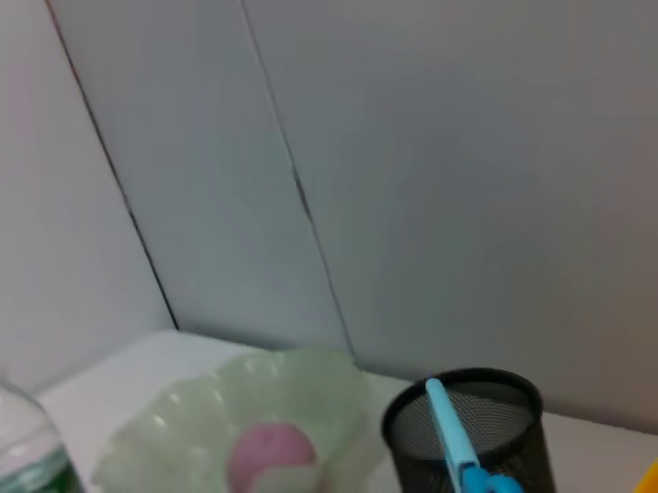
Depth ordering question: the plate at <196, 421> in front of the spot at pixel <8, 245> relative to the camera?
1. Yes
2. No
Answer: 1
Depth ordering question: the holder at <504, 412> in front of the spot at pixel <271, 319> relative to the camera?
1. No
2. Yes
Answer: 2
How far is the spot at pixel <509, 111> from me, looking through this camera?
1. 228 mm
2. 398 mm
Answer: 2
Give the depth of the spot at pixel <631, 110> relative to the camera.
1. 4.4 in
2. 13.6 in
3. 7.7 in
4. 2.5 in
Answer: 2
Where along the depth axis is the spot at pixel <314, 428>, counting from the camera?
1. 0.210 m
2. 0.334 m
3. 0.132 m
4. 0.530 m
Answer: 4
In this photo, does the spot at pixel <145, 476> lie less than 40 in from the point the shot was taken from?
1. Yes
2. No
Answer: 1
